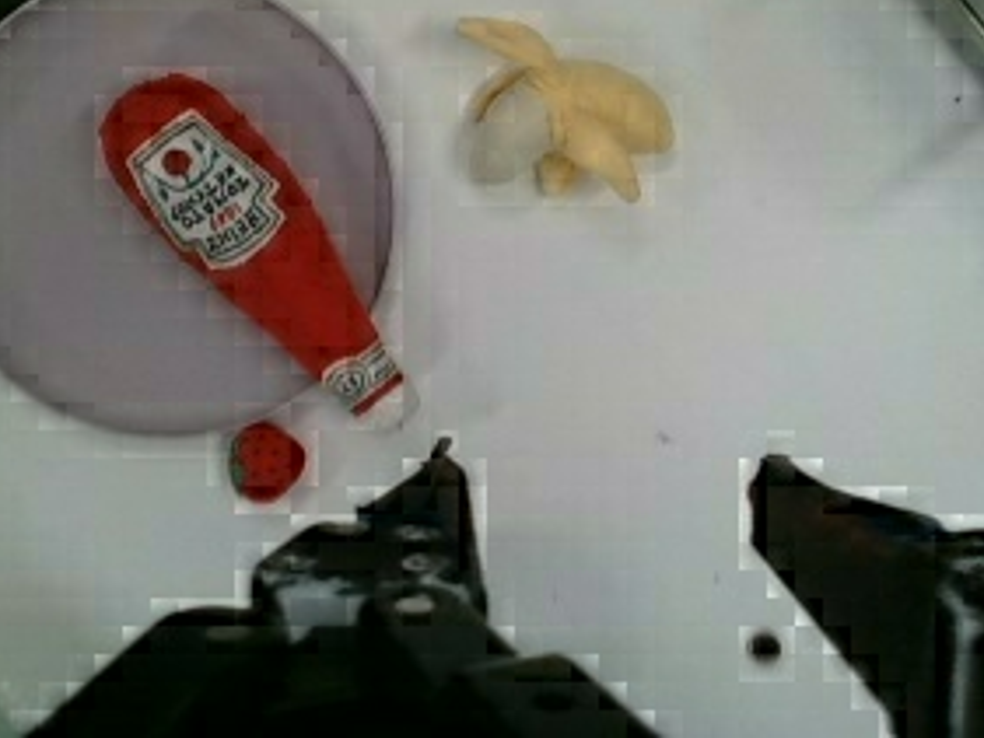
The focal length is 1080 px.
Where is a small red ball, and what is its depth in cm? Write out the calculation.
Location: (267, 459)
Edges: (236, 435), (288, 487)
Size in pixels = sqrt((288 - 236)^2 + (487 - 435)^2) = 74 px
Actual size ≈ 3.8 cm
Depth = focal length * actual size / size in pixels = 1080 * 3.8 / 74 = 55.5 cm
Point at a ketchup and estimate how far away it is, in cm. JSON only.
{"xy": [243, 243], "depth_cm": 51.9}
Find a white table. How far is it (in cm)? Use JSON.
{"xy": [625, 334], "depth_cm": 56.8}
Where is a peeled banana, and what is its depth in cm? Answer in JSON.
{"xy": [565, 124], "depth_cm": 55.2}
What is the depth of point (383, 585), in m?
0.12
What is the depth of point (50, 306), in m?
0.55
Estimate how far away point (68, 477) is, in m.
0.56
